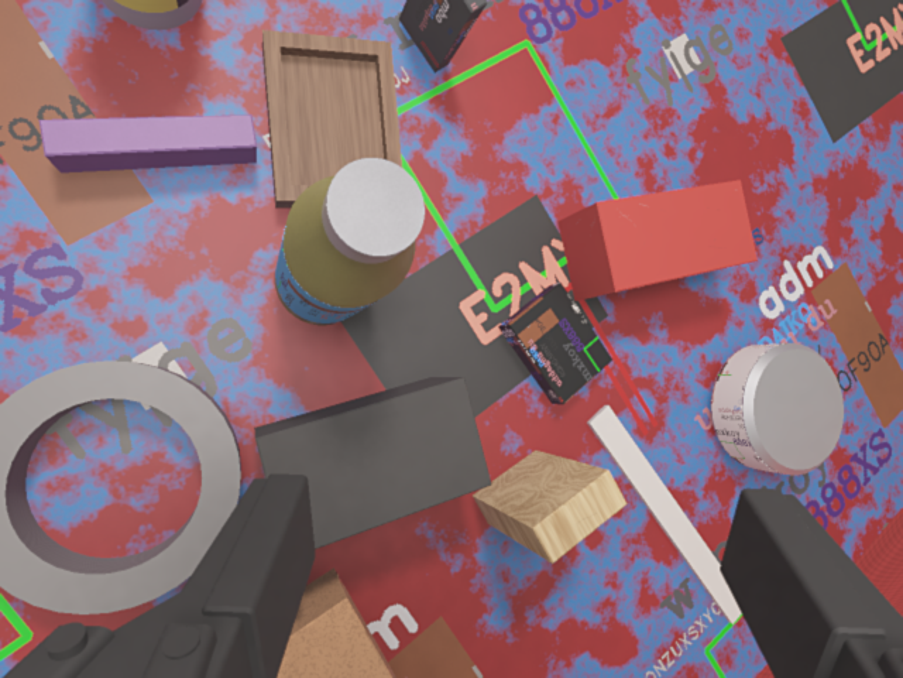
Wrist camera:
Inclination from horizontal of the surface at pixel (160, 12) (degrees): 89
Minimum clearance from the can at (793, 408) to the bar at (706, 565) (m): 0.051
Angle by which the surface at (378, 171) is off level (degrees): 0
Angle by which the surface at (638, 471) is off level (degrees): 0
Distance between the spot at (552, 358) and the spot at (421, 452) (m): 0.108
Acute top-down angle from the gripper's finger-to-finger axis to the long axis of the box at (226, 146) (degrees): 12
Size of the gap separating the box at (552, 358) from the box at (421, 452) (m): 0.050
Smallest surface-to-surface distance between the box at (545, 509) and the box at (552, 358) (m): 0.030
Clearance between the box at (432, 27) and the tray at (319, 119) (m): 0.020
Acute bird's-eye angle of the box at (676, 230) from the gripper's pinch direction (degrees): 15
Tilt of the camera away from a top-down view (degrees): 19
